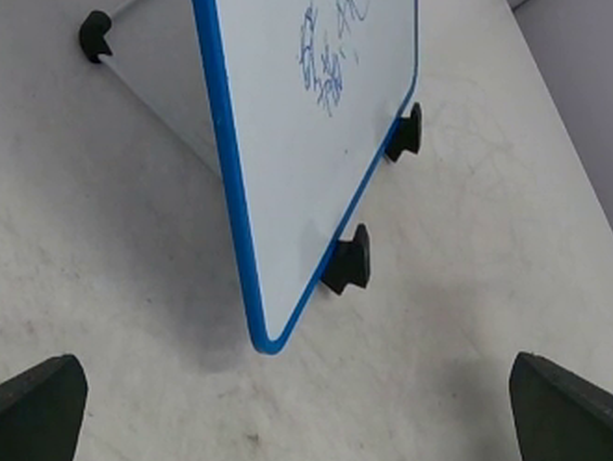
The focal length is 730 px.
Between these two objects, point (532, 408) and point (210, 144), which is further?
point (210, 144)

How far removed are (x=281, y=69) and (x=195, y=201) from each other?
0.094 metres

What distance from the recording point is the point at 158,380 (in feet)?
0.898

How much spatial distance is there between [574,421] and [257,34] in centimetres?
16.9

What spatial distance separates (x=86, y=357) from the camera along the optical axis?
25.6cm

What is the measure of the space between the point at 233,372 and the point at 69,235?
0.283ft

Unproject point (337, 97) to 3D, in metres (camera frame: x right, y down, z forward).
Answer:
(0.014, -0.060, 0.337)

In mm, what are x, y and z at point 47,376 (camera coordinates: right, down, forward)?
(-46, 26, 128)

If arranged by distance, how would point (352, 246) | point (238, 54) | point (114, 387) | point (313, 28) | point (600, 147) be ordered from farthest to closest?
1. point (600, 147)
2. point (352, 246)
3. point (313, 28)
4. point (114, 387)
5. point (238, 54)

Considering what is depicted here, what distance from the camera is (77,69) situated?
12.77 inches

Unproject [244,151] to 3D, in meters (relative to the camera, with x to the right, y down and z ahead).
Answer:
(-0.020, -0.025, 0.241)

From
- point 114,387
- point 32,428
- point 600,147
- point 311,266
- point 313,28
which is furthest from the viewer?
point 600,147

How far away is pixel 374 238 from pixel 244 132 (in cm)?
20.4

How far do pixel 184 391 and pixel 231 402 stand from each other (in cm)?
2.3

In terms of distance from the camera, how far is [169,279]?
30.3cm

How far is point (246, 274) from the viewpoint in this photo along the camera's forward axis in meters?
0.260

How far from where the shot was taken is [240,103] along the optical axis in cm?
23.6

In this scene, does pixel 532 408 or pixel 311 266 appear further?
pixel 311 266

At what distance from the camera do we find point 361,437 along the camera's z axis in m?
0.339

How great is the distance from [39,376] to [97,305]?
147mm

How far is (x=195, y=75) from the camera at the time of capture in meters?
0.384

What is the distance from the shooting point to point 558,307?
0.589 metres

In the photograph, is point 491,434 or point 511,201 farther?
point 511,201
